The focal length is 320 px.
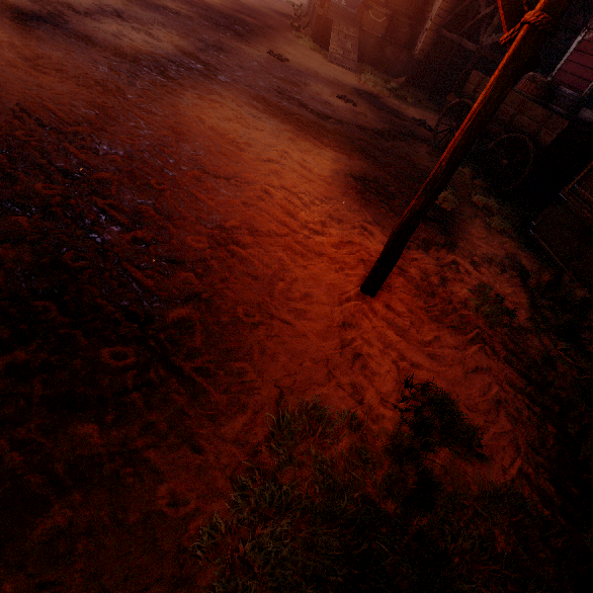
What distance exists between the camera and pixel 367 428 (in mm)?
2312

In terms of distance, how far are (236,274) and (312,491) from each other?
188cm

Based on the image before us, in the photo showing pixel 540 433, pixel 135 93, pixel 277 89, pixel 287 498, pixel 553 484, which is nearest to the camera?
pixel 287 498

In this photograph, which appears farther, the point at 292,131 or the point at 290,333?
the point at 292,131

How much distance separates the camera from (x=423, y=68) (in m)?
13.2

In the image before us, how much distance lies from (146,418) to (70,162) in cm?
296

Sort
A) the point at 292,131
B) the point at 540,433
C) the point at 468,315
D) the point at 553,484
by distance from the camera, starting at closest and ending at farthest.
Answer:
the point at 553,484, the point at 540,433, the point at 468,315, the point at 292,131

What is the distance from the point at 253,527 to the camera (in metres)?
1.72

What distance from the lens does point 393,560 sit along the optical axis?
1793 millimetres

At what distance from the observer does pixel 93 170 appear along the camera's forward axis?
3.46 metres

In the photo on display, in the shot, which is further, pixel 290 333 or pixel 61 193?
pixel 61 193

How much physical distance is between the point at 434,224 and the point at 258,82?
5.29m

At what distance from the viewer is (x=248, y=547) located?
62.2 inches

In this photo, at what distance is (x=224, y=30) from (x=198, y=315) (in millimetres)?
11027

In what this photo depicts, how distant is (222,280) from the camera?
2.92 metres

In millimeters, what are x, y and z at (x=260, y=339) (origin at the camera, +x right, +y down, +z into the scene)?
(-285, 349, 2585)

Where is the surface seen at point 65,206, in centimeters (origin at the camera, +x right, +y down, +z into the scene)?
(-207, -80, 297)

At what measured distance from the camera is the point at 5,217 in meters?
2.69

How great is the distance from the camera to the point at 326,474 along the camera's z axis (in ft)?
6.56

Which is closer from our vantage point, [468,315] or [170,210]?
[170,210]

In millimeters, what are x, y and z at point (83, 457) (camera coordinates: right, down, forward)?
(-1136, 865, 1726)

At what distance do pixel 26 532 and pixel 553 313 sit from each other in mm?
5407

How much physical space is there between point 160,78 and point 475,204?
20.3 feet
